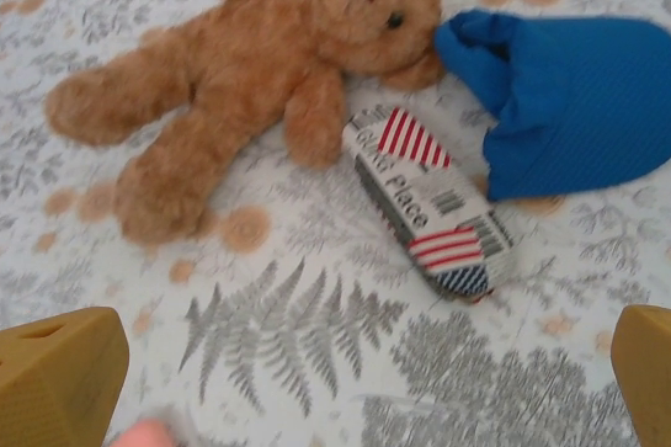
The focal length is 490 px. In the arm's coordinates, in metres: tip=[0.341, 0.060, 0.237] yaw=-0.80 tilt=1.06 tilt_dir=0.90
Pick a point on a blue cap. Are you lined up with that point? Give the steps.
Blue cap: pixel (591, 96)
Going straight down, the gripper lands at: (453, 424)
Offset right in the picture ≈ 0.113 m
Offset up in the picture ≈ 0.190 m
Picture right, in the arm's axes = (cos(yaw), sin(yaw)) = (cos(-0.80), sin(-0.80)) = (0.697, -0.717)
Picture up, in the arm's axes = (-sin(yaw), cos(yaw)) = (0.717, 0.697)
Move = offset right * picture right + offset up * picture up = 0.113 * (0.697, -0.717) + 0.190 * (0.717, 0.697) = (0.215, 0.051) m
New position = tip + move = (0.341, 0.060) + (0.215, 0.051) = (0.556, 0.111) m
Distance to move = sqrt(0.215^2 + 0.051^2) = 0.221 m
Lined up (within 0.02 m)? 0.221 >= 0.02, so no
